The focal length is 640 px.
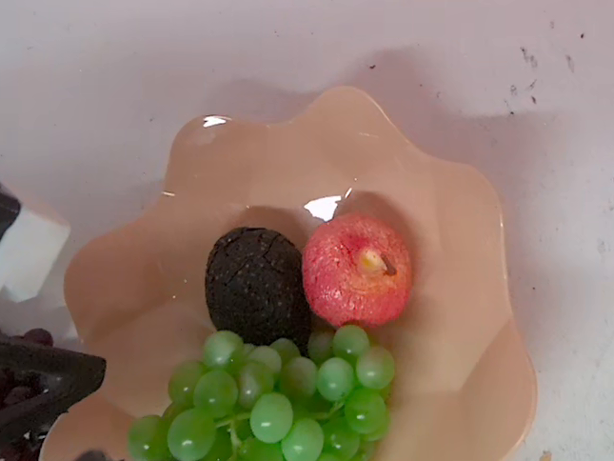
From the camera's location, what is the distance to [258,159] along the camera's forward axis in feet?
1.347

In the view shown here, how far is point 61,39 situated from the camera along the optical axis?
0.552 metres

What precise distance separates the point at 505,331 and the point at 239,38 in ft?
0.978

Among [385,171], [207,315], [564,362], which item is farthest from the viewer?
[207,315]

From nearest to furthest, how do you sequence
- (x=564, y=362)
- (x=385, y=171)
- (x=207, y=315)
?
(x=564, y=362) → (x=385, y=171) → (x=207, y=315)

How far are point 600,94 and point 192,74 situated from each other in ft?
0.979

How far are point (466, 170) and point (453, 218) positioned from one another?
29 millimetres

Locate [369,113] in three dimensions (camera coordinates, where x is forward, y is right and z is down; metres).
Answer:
(0.369, 0.038, -0.065)

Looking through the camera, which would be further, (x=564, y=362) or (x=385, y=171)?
(x=385, y=171)

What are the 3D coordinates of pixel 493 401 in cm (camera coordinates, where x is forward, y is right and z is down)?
(31.5, 9.3, 7.6)

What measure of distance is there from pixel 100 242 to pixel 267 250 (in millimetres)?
102

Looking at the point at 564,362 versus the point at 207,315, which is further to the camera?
the point at 207,315

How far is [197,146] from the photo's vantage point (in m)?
0.407

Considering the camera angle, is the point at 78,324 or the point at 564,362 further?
the point at 78,324

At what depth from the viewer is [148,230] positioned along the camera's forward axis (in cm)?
41.8

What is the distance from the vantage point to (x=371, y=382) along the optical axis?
332mm

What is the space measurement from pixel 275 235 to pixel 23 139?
24.6cm

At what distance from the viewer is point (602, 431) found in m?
0.332

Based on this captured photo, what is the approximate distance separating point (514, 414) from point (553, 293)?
88mm

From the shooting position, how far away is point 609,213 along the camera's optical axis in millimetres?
362

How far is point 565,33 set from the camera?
40.8 cm

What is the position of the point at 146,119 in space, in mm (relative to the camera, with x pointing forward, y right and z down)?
(497, -114, -80)

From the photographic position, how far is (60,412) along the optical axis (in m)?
0.354
